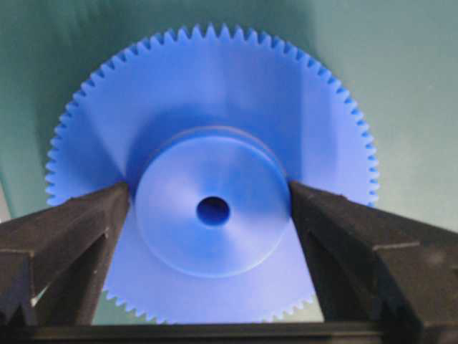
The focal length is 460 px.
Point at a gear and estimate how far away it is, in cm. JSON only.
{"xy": [207, 118], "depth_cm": 16.8}
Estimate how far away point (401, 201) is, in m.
0.195
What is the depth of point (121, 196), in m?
0.156
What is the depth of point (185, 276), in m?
0.189
